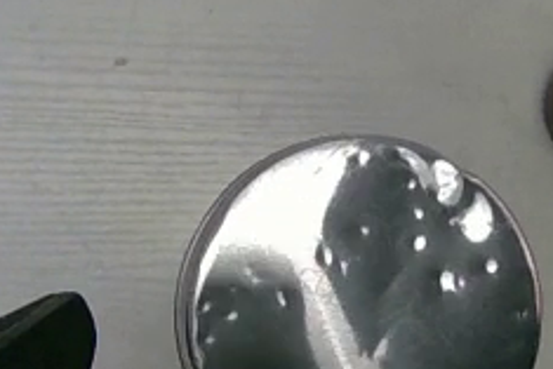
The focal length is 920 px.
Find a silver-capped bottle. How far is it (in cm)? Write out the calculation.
Location: (358, 316)
Opposite edges: (177, 318), (540, 318)
Size in the image = 540 - 177 = 363 px
Physical size: about 5.6 cm
Depth = focal length * physical size / size in the image = 920 * 5.6 / 363 = 14.2 cm
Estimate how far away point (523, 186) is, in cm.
30.5
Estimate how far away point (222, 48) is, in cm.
28.4
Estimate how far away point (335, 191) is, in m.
0.140
